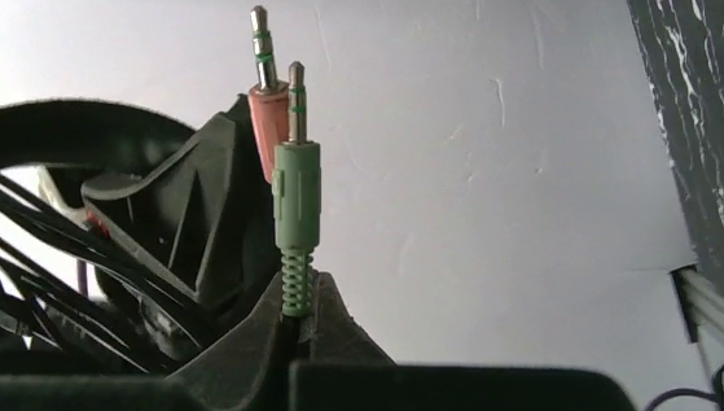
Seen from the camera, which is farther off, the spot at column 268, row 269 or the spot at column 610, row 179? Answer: The spot at column 610, row 179
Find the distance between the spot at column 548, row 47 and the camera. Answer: 67.1 centimeters
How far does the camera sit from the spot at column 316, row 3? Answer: 69.7 centimeters
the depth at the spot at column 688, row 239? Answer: 69.4 centimeters
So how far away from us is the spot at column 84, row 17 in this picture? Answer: 73.8 centimeters
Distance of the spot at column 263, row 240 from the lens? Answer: 23.6 centimeters
